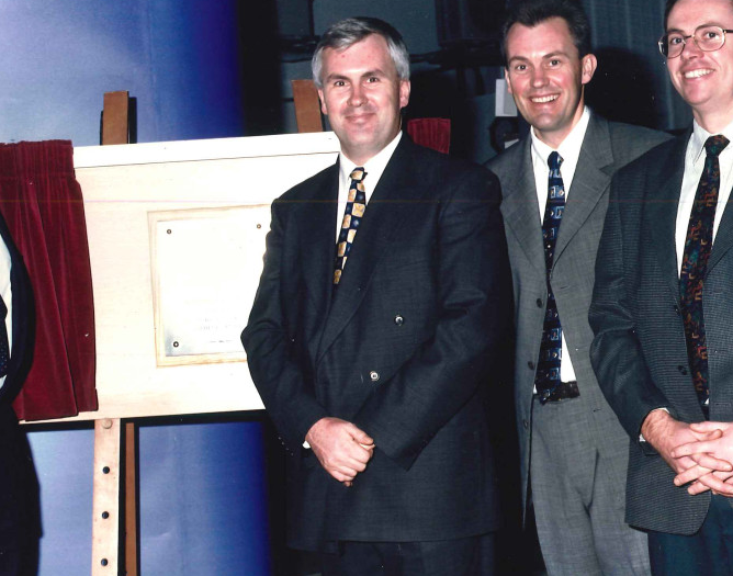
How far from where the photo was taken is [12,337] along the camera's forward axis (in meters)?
2.28

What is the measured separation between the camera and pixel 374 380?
2.08 metres

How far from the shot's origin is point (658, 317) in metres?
1.98

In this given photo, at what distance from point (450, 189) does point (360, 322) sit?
1.06 ft

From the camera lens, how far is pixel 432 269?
2.12 metres

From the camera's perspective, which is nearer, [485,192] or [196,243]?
[485,192]

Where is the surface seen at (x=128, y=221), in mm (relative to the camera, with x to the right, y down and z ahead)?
(-574, -162, 2563)

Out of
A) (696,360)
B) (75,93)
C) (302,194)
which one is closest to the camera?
(696,360)

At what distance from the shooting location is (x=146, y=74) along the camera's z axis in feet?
9.08

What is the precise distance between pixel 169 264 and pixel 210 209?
6.6 inches

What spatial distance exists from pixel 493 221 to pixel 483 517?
59 centimetres

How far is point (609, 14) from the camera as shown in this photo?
5398 millimetres

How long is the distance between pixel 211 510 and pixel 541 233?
3.77 feet

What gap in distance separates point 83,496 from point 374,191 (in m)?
1.21

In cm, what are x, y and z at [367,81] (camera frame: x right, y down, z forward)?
(0, -42, 220)

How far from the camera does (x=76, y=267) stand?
2.52m

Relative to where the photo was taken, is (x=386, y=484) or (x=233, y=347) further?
(x=233, y=347)

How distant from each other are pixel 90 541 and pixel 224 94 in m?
1.23

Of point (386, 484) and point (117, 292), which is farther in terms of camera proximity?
point (117, 292)

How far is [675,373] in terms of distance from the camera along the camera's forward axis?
1.94 m

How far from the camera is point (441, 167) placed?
219 cm

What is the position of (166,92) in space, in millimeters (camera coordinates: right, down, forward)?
(-521, -507, 2770)

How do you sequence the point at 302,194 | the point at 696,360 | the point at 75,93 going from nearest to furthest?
the point at 696,360 < the point at 302,194 < the point at 75,93
